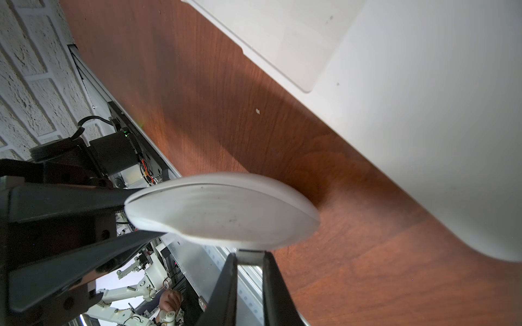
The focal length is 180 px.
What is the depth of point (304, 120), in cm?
9.9
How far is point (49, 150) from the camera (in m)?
0.252
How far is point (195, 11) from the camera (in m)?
0.119
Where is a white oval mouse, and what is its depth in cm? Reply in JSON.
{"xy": [243, 211], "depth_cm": 8.3}
